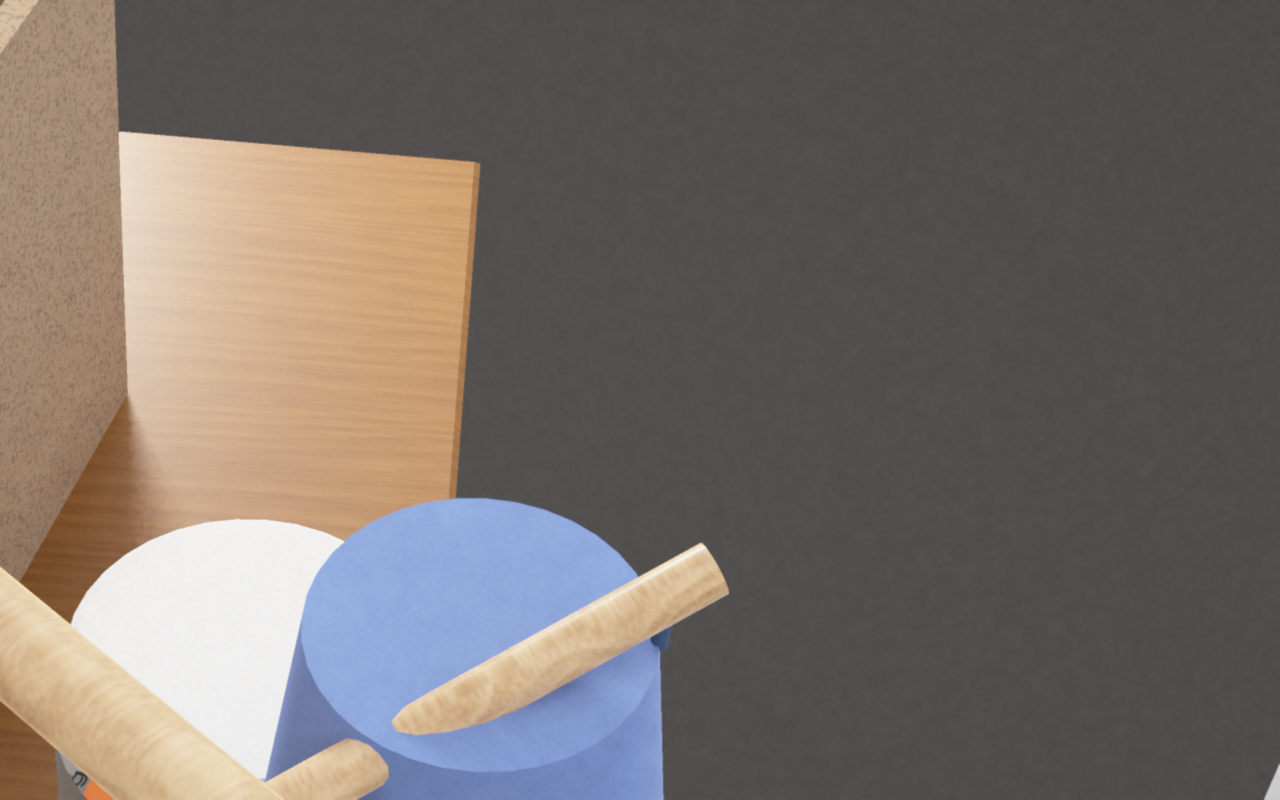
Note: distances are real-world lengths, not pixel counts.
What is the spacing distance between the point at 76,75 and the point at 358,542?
0.276 meters

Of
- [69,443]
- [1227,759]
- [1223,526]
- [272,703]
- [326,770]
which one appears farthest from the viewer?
[1223,526]

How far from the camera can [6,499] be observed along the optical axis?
0.705 meters

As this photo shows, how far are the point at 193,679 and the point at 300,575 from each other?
0.036 meters

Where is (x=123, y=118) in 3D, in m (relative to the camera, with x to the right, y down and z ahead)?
(-0.393, -0.214, 2.075)

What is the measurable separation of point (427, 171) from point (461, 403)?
0.104 m

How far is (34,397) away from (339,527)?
97mm

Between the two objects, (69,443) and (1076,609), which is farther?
(1076,609)

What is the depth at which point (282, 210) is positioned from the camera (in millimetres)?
851

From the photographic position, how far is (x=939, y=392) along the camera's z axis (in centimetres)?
195.4

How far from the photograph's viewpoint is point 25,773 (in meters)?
0.688

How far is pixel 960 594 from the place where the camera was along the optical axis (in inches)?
71.50

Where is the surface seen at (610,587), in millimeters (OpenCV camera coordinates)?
(-5, 30, 438)

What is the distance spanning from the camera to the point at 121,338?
76.8 cm

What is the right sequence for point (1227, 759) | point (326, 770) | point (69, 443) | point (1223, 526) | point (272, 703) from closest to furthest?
point (326, 770) < point (272, 703) < point (69, 443) < point (1227, 759) < point (1223, 526)

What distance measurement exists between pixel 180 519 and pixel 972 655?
1089 millimetres

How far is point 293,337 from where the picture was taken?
0.811 m

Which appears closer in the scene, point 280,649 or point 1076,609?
point 280,649

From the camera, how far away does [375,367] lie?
0.806 metres

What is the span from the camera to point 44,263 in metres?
0.688

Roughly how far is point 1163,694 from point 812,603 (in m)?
0.235

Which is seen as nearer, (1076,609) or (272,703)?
(272,703)

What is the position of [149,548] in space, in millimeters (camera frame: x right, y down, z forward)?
(-104, 31, 577)
